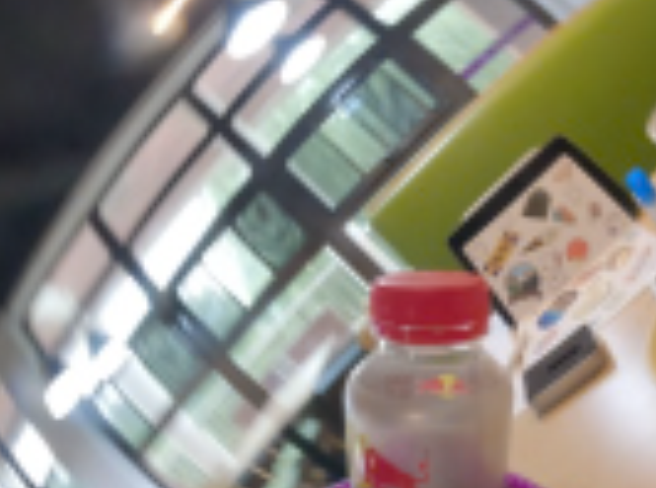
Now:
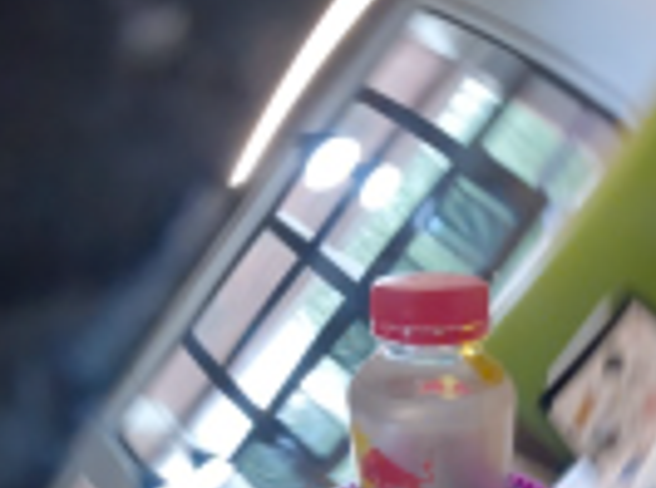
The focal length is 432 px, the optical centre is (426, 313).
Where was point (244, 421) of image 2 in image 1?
[143, 302]
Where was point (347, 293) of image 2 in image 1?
[254, 168]
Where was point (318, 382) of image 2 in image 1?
[218, 257]
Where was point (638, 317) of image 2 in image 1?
[567, 170]
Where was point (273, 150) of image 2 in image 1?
[198, 23]
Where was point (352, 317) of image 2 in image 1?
[256, 192]
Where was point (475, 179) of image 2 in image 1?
[404, 61]
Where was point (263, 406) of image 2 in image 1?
[163, 285]
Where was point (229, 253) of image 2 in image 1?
[139, 126]
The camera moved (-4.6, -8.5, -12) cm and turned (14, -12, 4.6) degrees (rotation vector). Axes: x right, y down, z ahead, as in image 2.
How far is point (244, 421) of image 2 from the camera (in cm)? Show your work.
Match in image 1: (143, 302)
Lens distortion: too large to triangulate
Estimated depth ≈ 330.0 cm
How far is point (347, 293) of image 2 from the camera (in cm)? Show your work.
Match in image 1: (254, 168)
Lens distortion: too large to triangulate
Estimated depth ≈ 325.4 cm
